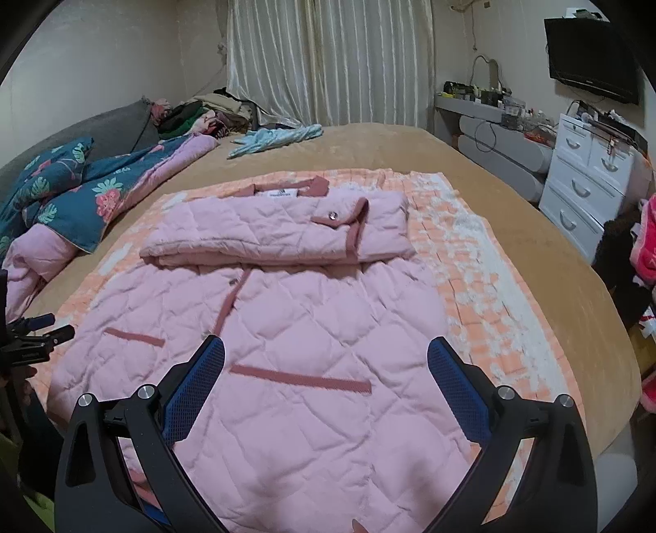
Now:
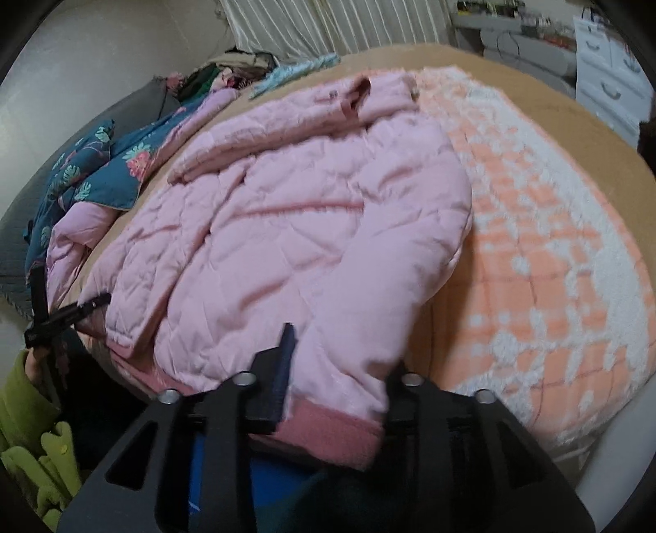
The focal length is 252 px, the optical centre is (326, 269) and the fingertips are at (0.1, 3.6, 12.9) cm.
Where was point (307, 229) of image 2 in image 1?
[323, 411]
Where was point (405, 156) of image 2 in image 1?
[411, 342]
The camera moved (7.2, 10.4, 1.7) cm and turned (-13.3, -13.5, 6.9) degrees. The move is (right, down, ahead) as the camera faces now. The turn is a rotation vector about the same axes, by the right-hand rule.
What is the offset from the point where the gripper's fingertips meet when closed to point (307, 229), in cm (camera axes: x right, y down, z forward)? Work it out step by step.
Same point in image 1: (323, 411)
Lens distortion: too large to triangulate
Depth ≈ 19.6 cm
Right of the camera = (x - centre x) × depth / focal length = (307 - 326) × 19.6 / 252 = -1.5 cm
Down from the camera = (y - centre y) × depth / focal length = (229 - 269) × 19.6 / 252 = -3.1 cm
From the fingertips = (right, down, depth) - fingertips = (-1.5, -3.1, 19.6) - (0.1, 3.6, 12.9) = (-1.6, -6.7, 6.7) cm
Between the fingers? no
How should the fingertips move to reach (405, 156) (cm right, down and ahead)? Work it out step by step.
Same point in image 1: (411, 342)
Lens distortion: too large to triangulate
Depth ≈ 19.5 cm
Right of the camera ≈ 6.8 cm
Down from the camera ≈ -9.7 cm
From the fingertips = (right, down, depth) - fingertips = (6.8, -9.7, 19.5) - (0.1, 3.6, 12.9) = (6.7, -13.3, 6.6) cm
Between the fingers? no
